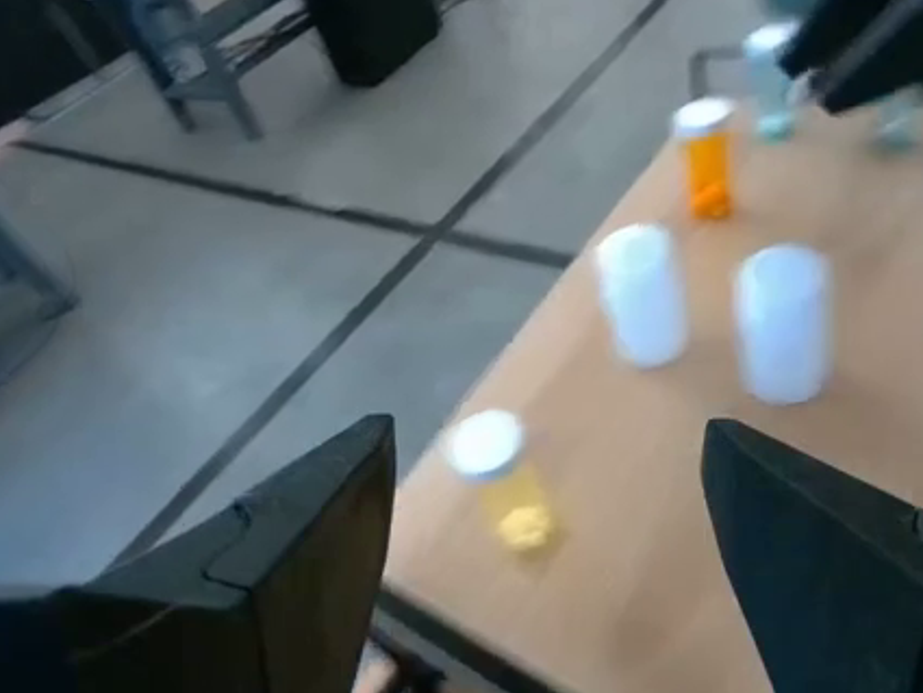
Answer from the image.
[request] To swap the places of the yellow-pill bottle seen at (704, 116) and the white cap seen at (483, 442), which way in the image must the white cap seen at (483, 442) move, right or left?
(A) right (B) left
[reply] (A)
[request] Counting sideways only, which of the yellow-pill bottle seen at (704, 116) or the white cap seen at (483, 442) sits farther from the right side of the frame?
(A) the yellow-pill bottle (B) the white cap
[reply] (B)
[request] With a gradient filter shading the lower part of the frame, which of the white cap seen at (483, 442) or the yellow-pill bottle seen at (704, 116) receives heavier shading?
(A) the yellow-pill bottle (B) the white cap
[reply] (B)
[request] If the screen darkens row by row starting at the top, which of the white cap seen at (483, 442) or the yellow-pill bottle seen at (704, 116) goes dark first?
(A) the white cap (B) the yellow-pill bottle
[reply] (B)
